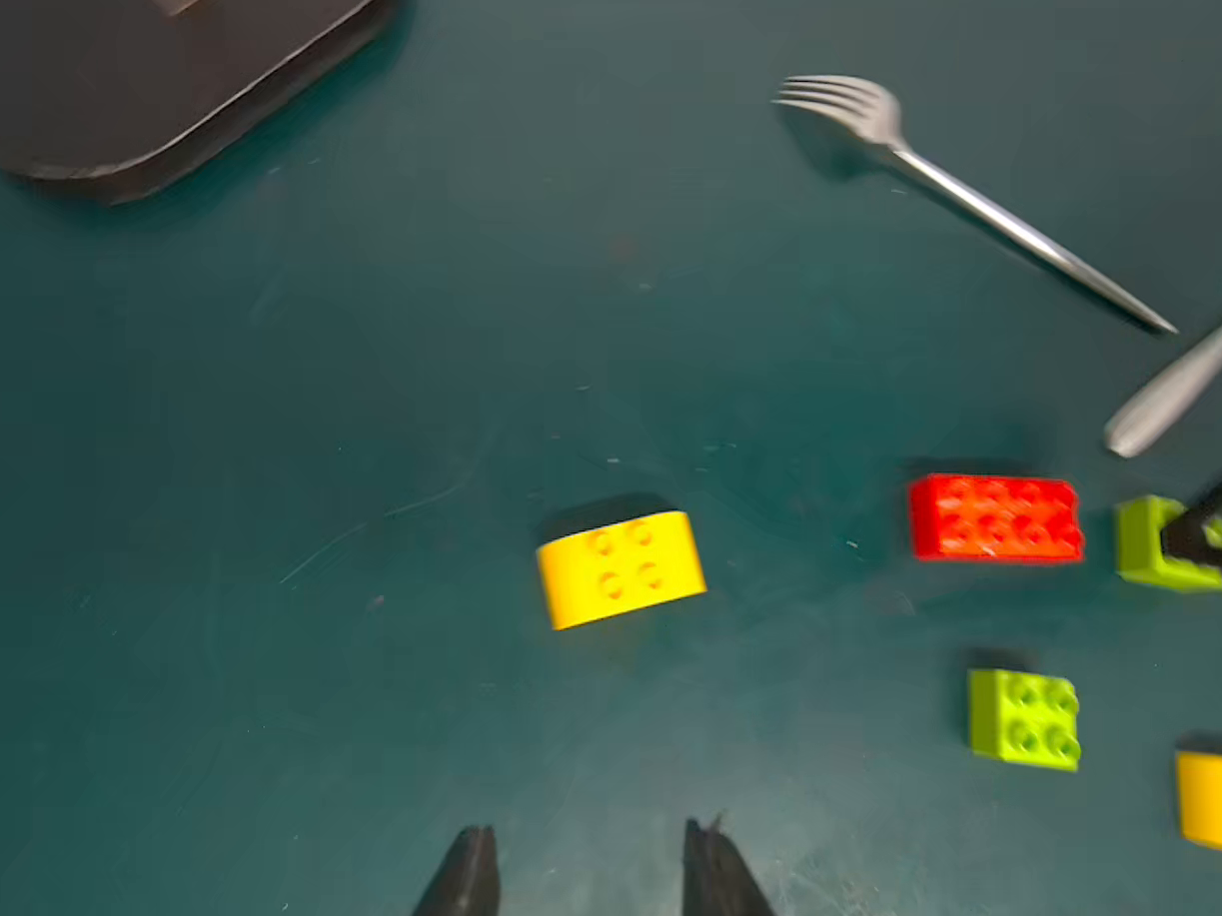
The longest side of the yellow square brick at (623, 567) is approximately 6.1 cm.
The range from the camera to the lime green square studded brick at (1023, 708) is 26.6 cm.
The direct distance between the yellow square brick at (623, 567) and the fork at (837, 97) works out to 24.4 cm.
Of the yellow square brick at (623, 567) and the fork at (837, 97), the one farther from the camera is the fork.
